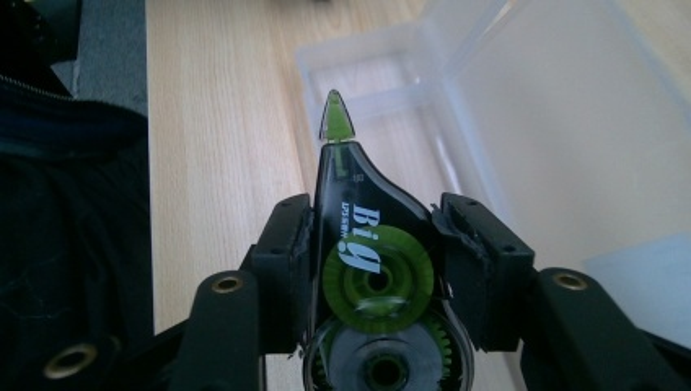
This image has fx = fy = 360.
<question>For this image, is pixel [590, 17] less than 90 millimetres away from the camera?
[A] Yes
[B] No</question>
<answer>B</answer>
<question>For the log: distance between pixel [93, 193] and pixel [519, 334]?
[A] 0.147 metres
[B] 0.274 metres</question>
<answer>B</answer>
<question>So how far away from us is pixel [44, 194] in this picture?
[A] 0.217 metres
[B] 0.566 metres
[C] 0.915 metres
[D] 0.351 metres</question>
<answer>A</answer>
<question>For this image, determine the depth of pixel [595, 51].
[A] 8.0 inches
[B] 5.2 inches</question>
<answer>A</answer>
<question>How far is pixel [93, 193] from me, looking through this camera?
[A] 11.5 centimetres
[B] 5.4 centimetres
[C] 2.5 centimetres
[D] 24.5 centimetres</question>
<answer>D</answer>
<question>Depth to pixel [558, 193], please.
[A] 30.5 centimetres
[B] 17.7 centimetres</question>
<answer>B</answer>
